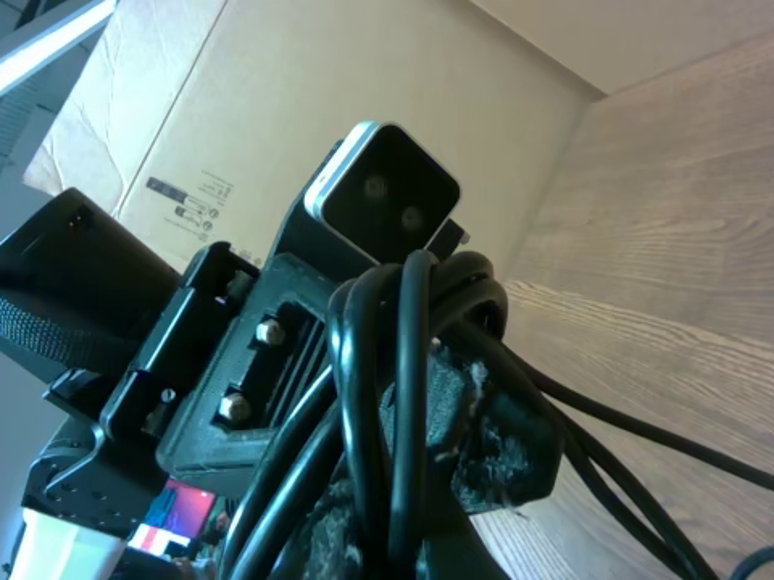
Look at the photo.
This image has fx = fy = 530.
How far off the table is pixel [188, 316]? 0.422 m.
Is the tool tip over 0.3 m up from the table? Yes.
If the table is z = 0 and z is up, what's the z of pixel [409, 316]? 0.385 m.
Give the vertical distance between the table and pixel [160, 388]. 0.420 m.
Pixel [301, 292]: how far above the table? 0.397 m.
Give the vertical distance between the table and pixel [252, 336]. 0.403 m.
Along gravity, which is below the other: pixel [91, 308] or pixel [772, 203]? Pixel [772, 203].
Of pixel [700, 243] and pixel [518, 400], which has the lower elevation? Pixel [700, 243].
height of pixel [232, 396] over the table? 0.402 m.
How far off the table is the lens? 0.407 m.
